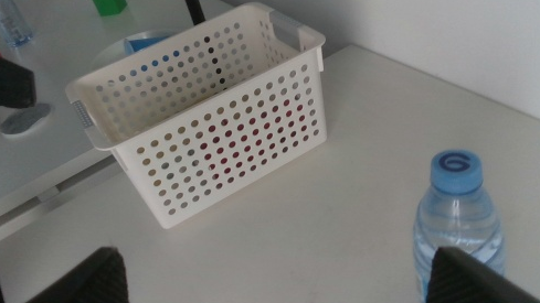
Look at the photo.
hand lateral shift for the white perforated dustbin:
2.0 inches to the left
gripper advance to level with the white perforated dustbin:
15.6 inches
